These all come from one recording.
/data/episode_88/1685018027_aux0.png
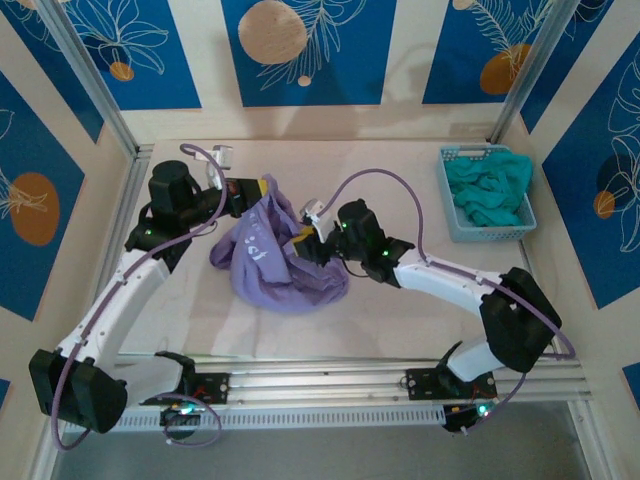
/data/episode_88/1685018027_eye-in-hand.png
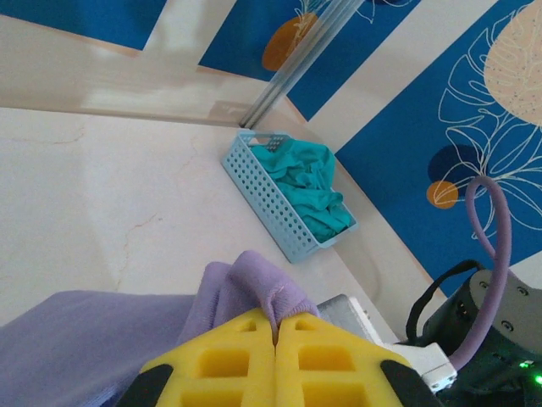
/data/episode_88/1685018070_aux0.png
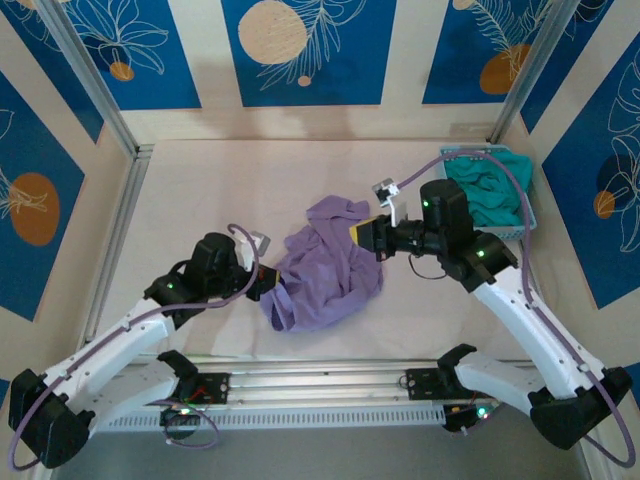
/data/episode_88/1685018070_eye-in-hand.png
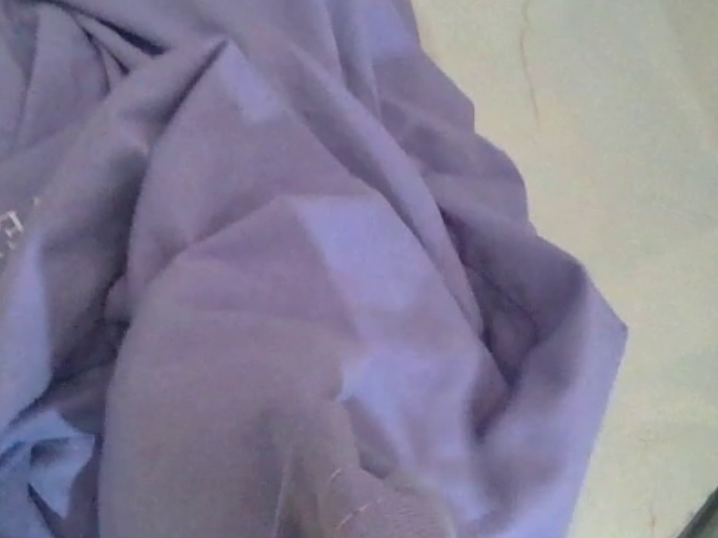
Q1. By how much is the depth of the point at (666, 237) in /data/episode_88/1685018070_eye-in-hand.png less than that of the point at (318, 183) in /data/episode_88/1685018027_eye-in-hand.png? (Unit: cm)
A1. 31.5 centimeters.

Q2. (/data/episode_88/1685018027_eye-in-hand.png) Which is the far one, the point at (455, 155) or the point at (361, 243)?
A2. The point at (361, 243).

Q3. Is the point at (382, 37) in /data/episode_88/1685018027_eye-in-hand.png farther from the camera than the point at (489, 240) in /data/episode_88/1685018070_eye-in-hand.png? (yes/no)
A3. Yes.

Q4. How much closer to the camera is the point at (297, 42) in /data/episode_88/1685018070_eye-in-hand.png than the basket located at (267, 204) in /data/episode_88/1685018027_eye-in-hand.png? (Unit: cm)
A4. 37.0 centimeters.

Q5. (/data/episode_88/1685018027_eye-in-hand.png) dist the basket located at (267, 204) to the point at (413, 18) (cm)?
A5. 49.3 centimeters.

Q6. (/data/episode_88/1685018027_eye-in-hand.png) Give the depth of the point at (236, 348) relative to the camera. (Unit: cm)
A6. 7.1 centimeters.

